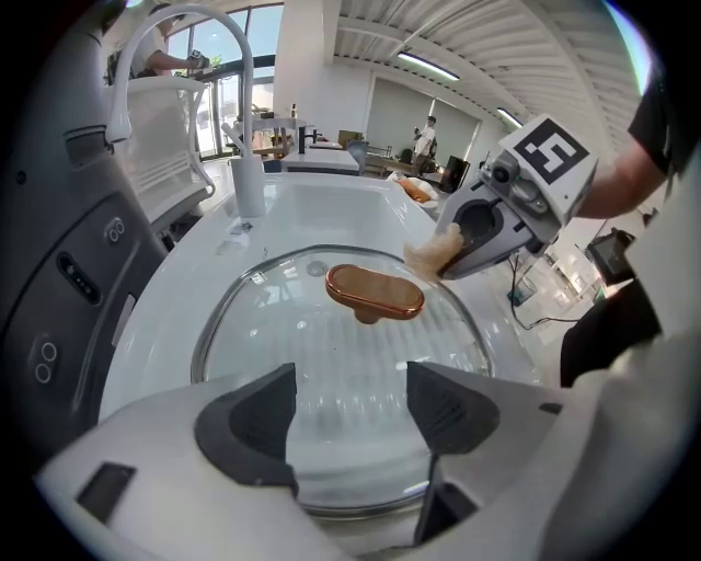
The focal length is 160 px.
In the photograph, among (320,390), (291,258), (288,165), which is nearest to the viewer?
(320,390)

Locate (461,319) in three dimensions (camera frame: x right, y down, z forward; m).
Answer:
(0.154, 0.053, 0.199)

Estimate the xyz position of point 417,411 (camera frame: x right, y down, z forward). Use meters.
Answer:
(0.036, 0.069, 0.070)

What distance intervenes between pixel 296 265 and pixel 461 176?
4845 mm

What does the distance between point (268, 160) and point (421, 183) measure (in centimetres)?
198.0

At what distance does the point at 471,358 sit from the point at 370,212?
0.494 metres

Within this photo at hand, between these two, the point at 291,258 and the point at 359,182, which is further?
the point at 359,182

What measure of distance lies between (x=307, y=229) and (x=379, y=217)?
240 millimetres

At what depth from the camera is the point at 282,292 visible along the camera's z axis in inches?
8.81

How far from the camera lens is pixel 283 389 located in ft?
0.224

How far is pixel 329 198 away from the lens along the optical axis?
1.609 feet

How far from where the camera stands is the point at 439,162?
11.798ft

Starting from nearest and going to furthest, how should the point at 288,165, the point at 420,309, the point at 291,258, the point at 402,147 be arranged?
the point at 420,309 → the point at 291,258 → the point at 288,165 → the point at 402,147

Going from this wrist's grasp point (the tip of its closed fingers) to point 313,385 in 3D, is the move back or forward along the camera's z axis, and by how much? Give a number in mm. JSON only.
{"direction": "forward", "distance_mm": 51}

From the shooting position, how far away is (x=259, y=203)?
28.2 centimetres

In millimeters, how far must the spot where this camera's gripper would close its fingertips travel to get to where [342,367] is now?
84

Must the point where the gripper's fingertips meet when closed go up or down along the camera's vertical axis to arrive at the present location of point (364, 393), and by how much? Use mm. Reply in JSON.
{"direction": "down", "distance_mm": 68}

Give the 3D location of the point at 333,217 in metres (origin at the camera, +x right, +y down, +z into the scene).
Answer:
(-0.057, -0.214, 0.529)

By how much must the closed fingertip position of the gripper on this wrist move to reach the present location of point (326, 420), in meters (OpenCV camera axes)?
(-0.032, 0.087, 0.026)

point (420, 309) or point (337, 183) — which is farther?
point (337, 183)

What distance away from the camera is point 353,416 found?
0.457 feet

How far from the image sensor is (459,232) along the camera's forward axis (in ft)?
0.430

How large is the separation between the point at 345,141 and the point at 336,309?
4890mm

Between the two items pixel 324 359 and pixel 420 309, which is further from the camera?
pixel 324 359

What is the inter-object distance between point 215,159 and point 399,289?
17.601ft

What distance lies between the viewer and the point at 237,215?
0.921 feet

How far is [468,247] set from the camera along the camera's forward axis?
0.481 feet
